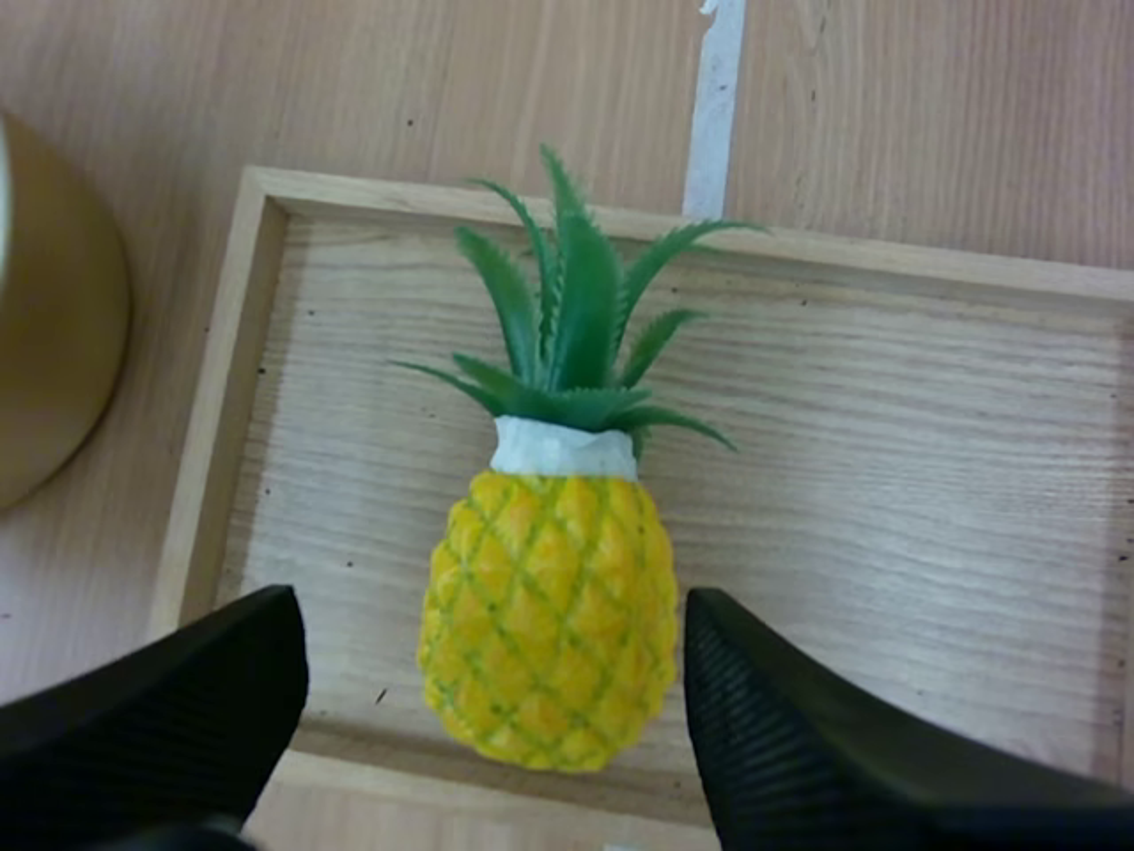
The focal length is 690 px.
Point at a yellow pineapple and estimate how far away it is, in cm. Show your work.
Position in the image: (551, 612)
Opposite edges: (482, 753), (606, 238)
Apparent size = sqrt((606 - 482)^2 + (753 - 238)^2) = 530 px
Actual size: about 10.5 cm
Depth = focal length * actual size / apparent size = 690 * 10.5 / 530 = 13.7 cm
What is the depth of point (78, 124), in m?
0.22
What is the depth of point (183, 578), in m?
0.18
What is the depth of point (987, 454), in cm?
18.4
